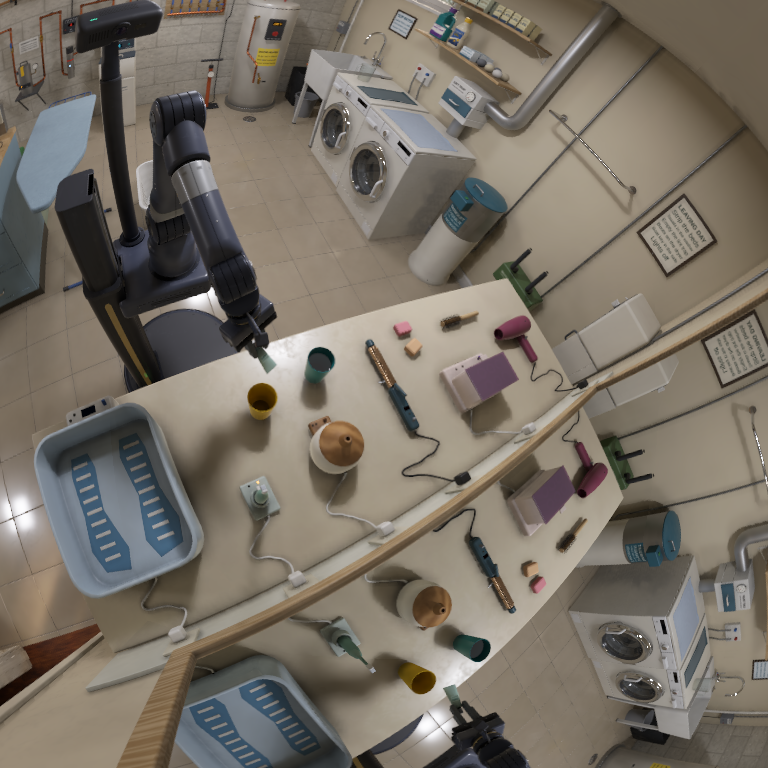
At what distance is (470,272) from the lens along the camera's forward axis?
8.394 feet

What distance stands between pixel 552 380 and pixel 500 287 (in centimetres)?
45.4

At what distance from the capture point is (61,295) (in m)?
1.439

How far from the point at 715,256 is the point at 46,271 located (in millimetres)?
3855

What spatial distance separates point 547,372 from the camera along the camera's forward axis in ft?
4.345

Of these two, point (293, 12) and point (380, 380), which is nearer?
point (380, 380)

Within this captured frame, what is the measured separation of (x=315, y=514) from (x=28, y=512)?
1.658 m

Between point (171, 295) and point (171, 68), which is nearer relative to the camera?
point (171, 295)

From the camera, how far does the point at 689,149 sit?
3.201 ft

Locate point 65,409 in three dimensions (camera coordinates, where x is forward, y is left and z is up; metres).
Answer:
(1.285, 1.657, -0.133)

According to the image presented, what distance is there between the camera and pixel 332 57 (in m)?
2.228

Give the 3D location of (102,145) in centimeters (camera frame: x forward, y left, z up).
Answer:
(187.7, 251.9, 213.5)

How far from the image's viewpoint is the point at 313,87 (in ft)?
7.496

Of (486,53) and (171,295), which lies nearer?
(171,295)

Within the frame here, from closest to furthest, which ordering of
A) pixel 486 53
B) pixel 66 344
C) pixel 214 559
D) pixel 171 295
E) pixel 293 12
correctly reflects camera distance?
pixel 214 559 < pixel 171 295 < pixel 66 344 < pixel 486 53 < pixel 293 12

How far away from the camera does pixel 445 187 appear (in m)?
2.230

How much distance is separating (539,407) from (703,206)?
140.6cm

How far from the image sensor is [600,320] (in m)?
1.341

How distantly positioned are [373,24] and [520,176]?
2.312 m

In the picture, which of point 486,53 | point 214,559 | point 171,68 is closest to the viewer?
point 214,559

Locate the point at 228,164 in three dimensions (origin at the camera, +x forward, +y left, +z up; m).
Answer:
(2.282, 1.275, 1.800)

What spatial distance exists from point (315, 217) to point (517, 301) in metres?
1.699

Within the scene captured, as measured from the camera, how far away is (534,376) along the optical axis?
128.8 cm
